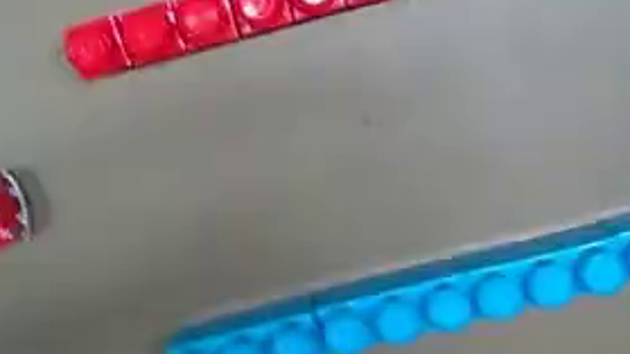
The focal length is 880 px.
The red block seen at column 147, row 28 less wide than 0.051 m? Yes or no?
yes
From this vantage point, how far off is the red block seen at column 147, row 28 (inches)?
19.0 in
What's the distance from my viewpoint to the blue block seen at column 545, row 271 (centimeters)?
51.6 cm
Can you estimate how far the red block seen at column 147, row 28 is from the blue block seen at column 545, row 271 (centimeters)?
26.7 cm
